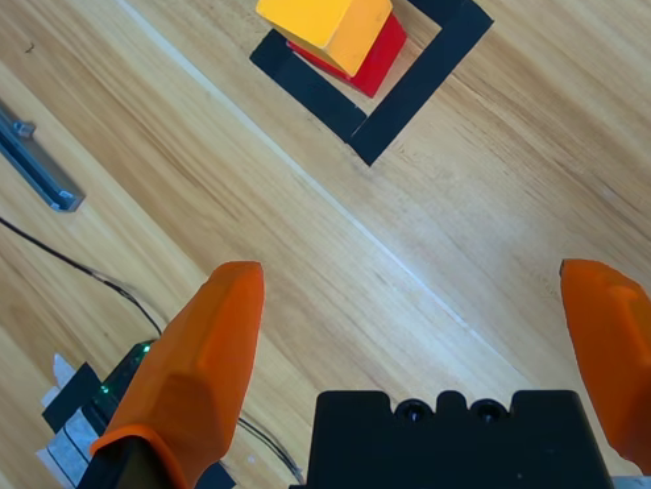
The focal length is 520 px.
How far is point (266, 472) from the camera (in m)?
0.32
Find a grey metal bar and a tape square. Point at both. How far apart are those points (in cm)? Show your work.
Grey metal bar: pixel (21, 149), depth ≈ 33.5 cm
Tape square: pixel (424, 67), depth ≈ 28.4 cm
Offset in the image plane ≈ 26.4 cm
Depth offset = 33.5 − 28.4 = 5.1 cm
Total distance = √(offset in the image plane² + depth offset²) = √(26.4² + 5.1²) = 26.9 cm
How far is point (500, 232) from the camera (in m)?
0.28
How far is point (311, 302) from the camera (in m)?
0.30
